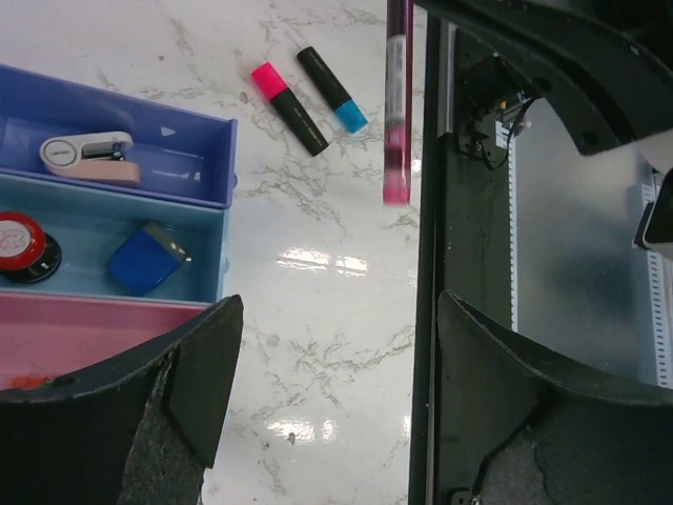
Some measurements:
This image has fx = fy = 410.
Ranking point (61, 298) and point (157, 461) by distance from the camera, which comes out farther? point (61, 298)
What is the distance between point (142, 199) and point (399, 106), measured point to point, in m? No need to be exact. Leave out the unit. 0.22
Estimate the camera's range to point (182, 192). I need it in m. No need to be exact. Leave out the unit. 0.37
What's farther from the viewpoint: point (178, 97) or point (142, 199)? point (178, 97)
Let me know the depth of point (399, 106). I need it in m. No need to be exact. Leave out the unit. 0.14
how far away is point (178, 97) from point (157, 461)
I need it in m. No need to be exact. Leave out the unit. 0.38
